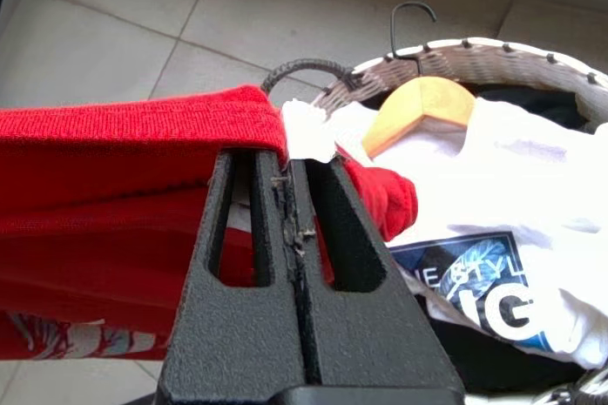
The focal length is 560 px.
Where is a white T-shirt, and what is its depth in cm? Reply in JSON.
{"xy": [573, 219], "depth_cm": 46.2}
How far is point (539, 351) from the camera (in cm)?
45.6
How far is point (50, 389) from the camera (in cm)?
114.6
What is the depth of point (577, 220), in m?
0.460
